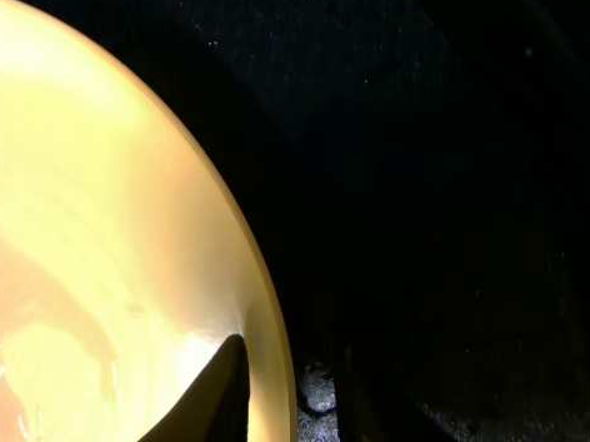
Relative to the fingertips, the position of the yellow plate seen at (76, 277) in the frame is higher.
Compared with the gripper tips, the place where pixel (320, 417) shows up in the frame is lower.
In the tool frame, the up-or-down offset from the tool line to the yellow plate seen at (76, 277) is 0.010 meters up.
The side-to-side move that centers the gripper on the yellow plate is 0.055 meters to the left.
